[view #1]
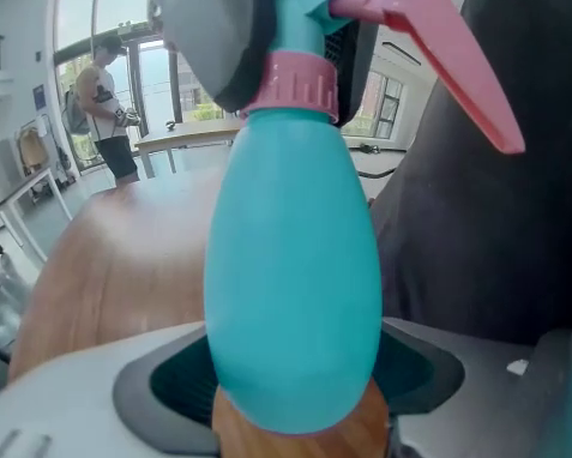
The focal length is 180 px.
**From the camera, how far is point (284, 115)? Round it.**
7 cm

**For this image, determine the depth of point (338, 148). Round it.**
7 cm

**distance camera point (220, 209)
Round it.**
8 cm

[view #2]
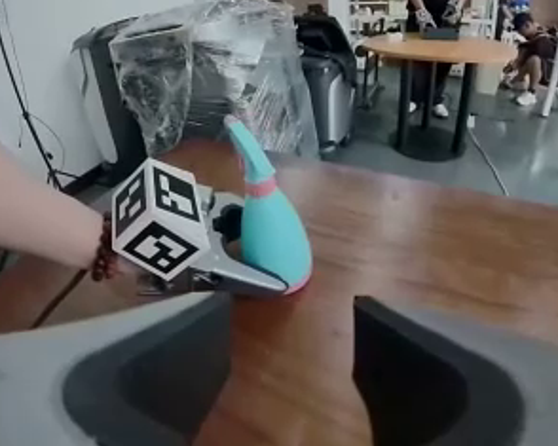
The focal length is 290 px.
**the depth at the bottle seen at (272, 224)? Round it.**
32 cm

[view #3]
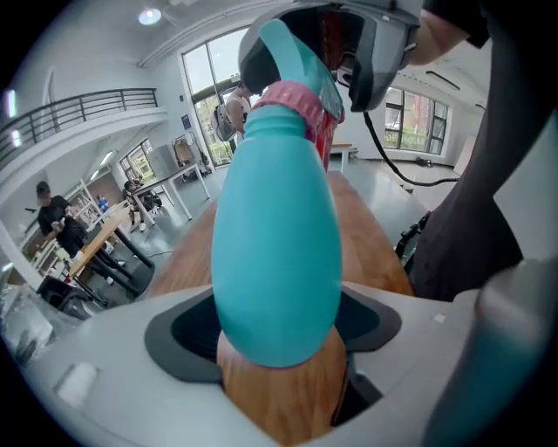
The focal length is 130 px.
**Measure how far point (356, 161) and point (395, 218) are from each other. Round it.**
251 cm

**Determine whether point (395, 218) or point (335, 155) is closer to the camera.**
point (395, 218)

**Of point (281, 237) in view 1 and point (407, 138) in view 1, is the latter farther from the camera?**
yes

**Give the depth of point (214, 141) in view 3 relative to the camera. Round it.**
374 cm

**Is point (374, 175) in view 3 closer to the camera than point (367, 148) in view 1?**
yes

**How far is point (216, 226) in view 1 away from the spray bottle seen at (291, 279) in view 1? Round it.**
4 cm

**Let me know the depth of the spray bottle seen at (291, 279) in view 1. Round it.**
6 cm

